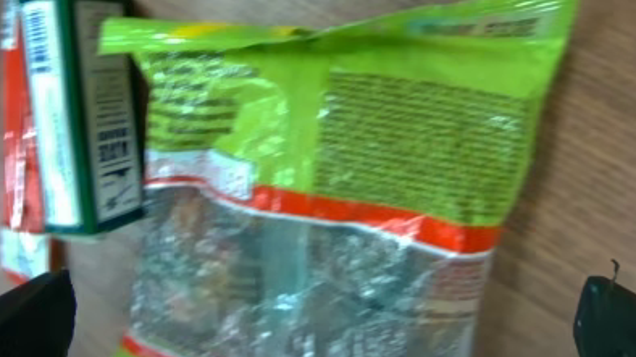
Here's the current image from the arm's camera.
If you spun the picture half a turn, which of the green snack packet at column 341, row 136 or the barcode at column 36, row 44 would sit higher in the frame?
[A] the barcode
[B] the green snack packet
[B] the green snack packet

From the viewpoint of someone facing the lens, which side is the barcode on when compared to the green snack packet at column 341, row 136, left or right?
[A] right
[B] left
[A] right

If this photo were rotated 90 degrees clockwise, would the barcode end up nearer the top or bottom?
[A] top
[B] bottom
[A] top

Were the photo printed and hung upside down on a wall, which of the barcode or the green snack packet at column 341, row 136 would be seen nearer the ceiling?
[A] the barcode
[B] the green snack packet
[B] the green snack packet

